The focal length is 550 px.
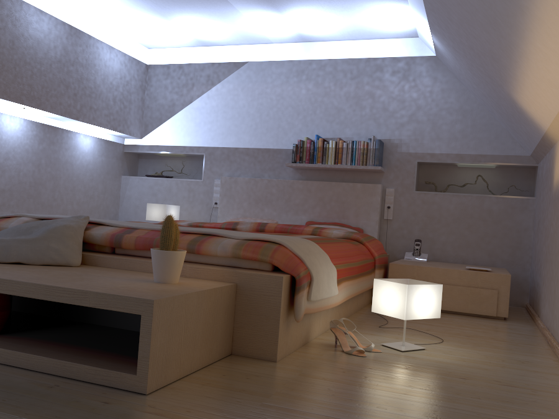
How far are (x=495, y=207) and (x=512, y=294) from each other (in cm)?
77

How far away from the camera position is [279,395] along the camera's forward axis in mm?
1858

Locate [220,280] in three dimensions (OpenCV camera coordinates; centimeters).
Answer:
(-26, 31, 238)

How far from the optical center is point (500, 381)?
225 cm

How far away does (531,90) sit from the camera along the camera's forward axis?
3.23m

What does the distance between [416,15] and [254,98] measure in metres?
1.86

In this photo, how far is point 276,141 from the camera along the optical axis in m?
5.57

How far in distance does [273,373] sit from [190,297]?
0.45m

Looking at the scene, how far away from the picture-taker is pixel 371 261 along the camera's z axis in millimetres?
3959

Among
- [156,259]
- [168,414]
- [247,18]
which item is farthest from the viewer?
[247,18]

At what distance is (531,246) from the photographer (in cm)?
474

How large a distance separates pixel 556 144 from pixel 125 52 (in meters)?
4.20

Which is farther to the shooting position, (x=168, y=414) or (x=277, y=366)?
(x=277, y=366)

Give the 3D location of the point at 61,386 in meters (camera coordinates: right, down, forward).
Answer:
(-0.71, 0.57, 1.77)

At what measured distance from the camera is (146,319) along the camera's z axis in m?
1.76

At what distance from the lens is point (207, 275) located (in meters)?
2.41

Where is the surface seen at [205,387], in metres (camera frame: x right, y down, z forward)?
(-0.25, 0.61, 1.88)

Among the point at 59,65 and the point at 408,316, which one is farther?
the point at 59,65

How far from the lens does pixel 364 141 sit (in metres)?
5.07

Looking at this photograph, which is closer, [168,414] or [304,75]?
[168,414]

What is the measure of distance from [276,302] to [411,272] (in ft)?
6.93

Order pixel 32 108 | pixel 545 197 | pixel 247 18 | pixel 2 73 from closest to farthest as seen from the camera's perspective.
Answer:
pixel 545 197 < pixel 2 73 < pixel 32 108 < pixel 247 18

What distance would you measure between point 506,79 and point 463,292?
1519 millimetres
